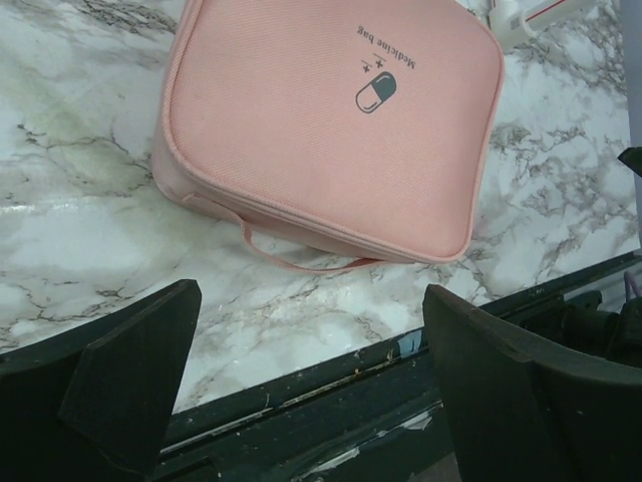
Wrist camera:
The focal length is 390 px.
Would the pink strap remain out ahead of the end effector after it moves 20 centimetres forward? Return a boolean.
False

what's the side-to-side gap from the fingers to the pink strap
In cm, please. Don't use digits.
Seven centimetres to the left

